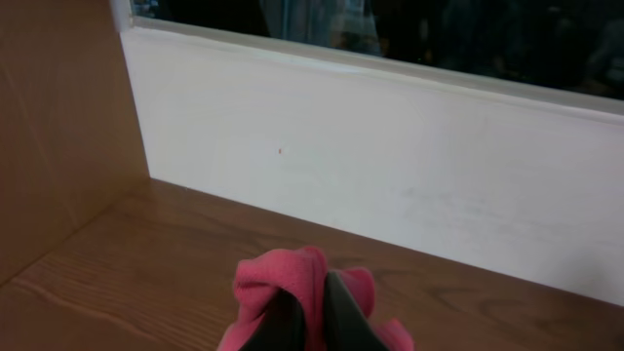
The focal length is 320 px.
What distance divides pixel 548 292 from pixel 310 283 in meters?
0.775

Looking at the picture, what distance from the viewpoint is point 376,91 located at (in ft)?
1.831

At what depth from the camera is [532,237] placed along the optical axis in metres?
0.617

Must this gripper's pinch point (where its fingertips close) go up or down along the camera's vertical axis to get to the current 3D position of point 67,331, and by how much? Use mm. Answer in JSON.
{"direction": "down", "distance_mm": 207}

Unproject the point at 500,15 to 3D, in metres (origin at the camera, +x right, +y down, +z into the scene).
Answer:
(0.295, -0.255, 0.497)

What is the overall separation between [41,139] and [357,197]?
23.48 inches

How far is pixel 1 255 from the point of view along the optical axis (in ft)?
1.747

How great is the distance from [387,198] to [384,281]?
6.57 inches

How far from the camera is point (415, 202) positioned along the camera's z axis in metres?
0.650

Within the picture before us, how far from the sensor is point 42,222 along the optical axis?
584 millimetres

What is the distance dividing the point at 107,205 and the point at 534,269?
37.10 inches

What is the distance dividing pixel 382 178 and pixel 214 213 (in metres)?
0.397

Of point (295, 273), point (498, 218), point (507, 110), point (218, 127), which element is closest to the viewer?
point (295, 273)

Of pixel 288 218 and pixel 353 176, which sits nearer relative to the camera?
pixel 353 176

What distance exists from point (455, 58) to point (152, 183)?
74.9 cm

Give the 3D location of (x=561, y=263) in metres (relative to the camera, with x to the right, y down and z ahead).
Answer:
(0.494, 0.176, 0.628)

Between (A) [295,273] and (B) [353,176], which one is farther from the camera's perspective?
(B) [353,176]

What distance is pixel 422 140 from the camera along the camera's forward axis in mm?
580

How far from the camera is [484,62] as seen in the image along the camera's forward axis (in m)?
0.537

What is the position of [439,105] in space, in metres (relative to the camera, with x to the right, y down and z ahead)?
(0.213, -0.121, 0.541)

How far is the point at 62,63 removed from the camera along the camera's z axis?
0.553m

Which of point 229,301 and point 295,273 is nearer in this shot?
point 295,273

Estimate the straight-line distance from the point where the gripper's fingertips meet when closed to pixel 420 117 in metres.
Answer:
0.520

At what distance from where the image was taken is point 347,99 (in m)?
0.581

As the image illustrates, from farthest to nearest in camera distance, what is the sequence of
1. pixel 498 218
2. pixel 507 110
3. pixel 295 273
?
pixel 498 218 > pixel 507 110 > pixel 295 273

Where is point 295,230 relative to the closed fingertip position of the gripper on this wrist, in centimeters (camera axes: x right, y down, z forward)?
(-4.2, 9.1, 63.2)

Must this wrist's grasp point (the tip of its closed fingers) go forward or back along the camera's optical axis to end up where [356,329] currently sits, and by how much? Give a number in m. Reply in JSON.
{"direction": "back", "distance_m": 0.034}
